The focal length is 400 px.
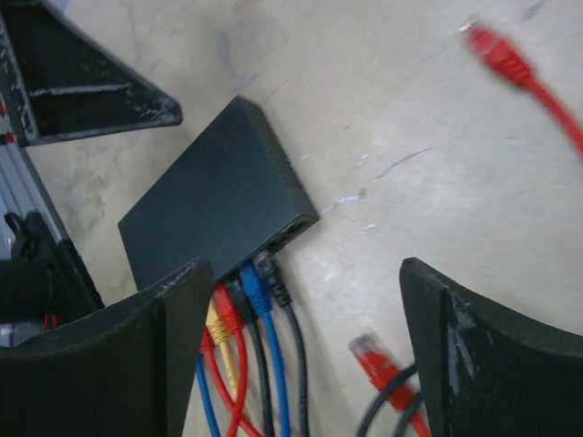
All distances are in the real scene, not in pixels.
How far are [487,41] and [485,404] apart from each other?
186 mm

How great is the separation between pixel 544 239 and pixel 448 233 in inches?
1.71

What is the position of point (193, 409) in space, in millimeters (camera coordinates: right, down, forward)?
(-75, 146, 302)

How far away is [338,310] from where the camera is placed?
23.5 cm

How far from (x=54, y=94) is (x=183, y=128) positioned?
13.9cm

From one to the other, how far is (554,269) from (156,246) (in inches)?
10.15

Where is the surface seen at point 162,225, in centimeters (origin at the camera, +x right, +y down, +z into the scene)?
(-9.6, 0.5, 30.1)

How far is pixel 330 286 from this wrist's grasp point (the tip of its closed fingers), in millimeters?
95

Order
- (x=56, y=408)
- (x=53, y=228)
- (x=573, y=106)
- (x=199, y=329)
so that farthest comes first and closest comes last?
(x=53, y=228), (x=573, y=106), (x=199, y=329), (x=56, y=408)

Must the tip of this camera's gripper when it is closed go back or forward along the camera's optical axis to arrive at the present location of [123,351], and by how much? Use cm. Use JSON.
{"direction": "back", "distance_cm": 7.1}

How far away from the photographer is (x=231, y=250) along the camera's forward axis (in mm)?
257

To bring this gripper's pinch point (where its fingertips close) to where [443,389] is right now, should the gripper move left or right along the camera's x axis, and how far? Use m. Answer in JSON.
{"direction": "right", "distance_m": 0.034}

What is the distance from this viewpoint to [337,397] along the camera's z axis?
0.757 ft

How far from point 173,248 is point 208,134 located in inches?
3.41

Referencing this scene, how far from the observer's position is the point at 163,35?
36.3 cm

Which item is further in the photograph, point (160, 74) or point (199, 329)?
point (160, 74)

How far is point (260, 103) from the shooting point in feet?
0.94

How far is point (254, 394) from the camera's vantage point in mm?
268

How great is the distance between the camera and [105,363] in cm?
7.1

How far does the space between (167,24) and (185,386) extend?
34.3cm

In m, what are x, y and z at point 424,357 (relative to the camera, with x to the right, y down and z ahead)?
(0.040, 0.041, 0.114)

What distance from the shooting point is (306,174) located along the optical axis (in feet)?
0.84

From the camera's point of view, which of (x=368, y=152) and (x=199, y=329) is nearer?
(x=199, y=329)

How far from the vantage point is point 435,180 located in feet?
0.68

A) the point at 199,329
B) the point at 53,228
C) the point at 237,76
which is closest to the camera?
the point at 199,329

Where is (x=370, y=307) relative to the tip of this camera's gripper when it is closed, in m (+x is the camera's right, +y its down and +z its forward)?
(0.040, 0.023, 0.076)

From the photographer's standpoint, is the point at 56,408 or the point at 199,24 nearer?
the point at 56,408
